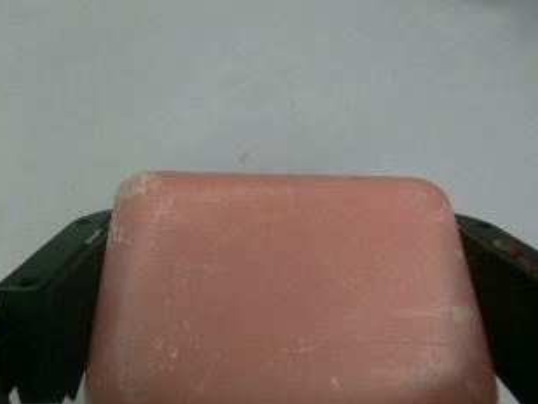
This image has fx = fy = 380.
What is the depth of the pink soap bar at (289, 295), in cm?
6.7
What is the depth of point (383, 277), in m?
0.066
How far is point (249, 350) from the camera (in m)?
0.060
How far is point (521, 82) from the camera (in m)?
0.177
